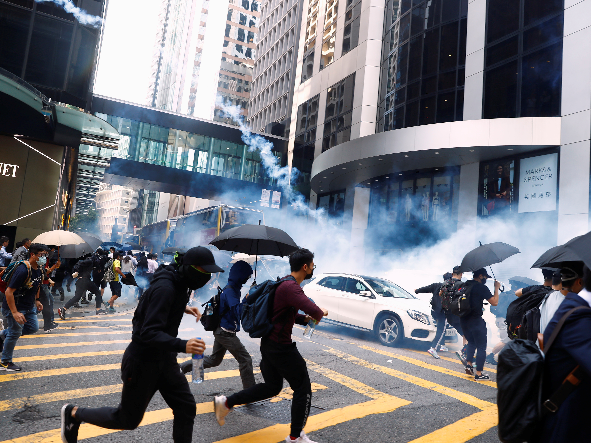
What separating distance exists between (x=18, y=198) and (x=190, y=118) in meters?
17.1

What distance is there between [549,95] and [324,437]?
1504cm

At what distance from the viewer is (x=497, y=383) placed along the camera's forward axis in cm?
205

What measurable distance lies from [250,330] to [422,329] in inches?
240

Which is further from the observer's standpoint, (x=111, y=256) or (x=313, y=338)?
(x=111, y=256)

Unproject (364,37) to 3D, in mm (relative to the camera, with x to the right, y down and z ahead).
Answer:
(3894, -10314, 24493)

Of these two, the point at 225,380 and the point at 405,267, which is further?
the point at 405,267

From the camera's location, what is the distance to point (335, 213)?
27.1 meters

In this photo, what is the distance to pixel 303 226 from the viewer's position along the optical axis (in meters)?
30.0

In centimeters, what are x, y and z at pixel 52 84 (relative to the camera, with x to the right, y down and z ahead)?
(-958, -540, 1754)

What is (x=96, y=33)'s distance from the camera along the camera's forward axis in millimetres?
18445

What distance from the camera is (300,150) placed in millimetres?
31878

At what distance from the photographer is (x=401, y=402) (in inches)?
208

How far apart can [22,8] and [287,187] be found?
19753mm

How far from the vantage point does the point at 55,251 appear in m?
13.0

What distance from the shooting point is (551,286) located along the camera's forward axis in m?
5.45

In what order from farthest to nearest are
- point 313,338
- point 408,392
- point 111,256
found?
1. point 111,256
2. point 313,338
3. point 408,392

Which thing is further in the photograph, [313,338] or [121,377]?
[313,338]

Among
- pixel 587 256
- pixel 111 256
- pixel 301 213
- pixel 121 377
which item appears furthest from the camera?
pixel 301 213

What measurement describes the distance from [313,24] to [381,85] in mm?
12158

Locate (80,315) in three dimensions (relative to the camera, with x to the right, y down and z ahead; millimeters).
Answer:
(-5614, 2451, 11633)

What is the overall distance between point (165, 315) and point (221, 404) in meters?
1.29

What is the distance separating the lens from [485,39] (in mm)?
17183
